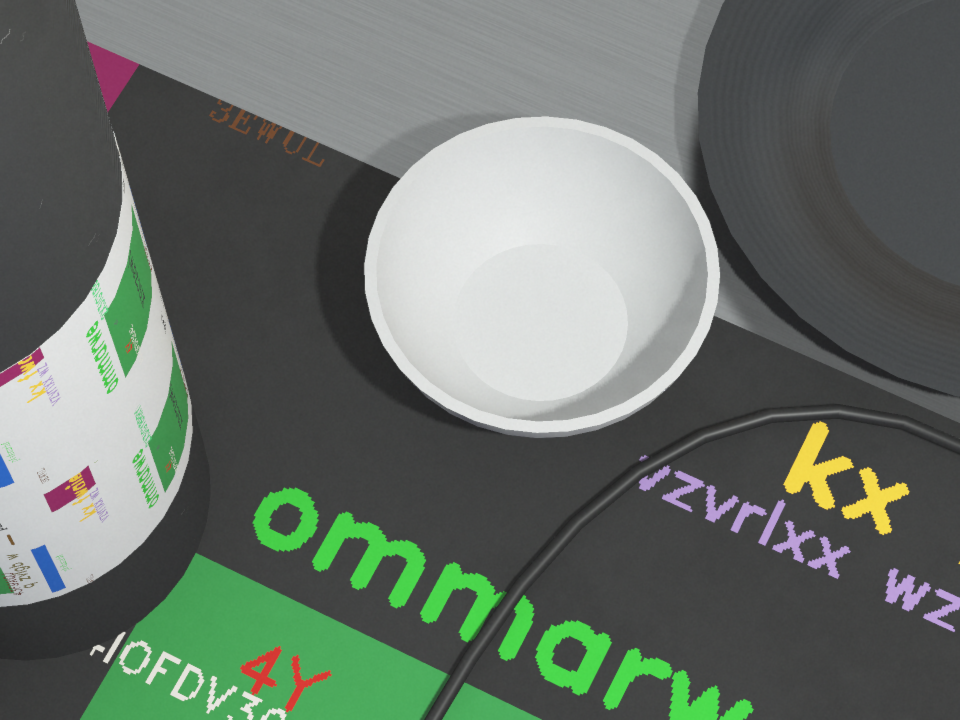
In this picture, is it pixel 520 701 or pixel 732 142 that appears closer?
pixel 520 701

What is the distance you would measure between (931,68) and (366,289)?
0.176 meters

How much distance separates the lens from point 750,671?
59.2 centimetres

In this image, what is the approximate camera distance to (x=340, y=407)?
624 mm

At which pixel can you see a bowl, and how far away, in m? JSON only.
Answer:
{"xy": [542, 276], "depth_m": 0.635}

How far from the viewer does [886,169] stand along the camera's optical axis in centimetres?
64.7

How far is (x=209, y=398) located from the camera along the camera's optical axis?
625 millimetres

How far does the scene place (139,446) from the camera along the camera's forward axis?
530 millimetres

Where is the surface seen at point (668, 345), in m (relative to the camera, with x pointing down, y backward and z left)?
(-0.004, -0.612, -0.048)

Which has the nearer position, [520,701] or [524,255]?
[520,701]

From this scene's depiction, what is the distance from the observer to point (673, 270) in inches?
24.43

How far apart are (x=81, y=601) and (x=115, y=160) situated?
0.142 m

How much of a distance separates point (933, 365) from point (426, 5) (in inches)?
7.01

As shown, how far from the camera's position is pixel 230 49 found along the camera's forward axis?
0.672 metres

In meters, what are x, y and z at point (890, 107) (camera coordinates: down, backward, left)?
(-0.069, -0.656, -0.112)

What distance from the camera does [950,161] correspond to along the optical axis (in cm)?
64.8

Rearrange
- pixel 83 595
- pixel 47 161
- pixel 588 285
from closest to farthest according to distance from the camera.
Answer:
pixel 47 161 < pixel 83 595 < pixel 588 285

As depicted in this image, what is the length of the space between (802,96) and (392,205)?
122 mm
